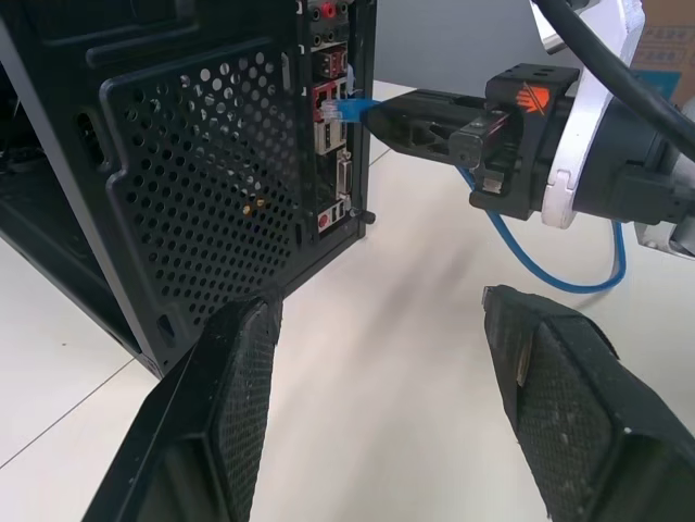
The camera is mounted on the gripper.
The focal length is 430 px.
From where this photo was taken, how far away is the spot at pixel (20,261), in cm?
around 35.1 centimeters
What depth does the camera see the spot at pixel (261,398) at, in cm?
around 8.1 centimeters
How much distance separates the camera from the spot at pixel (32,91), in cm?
around 14.2 centimeters
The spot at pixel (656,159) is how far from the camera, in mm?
around 148 millimeters
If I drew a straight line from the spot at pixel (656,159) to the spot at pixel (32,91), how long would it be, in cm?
around 21.5 centimeters
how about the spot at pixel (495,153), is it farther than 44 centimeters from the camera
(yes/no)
no
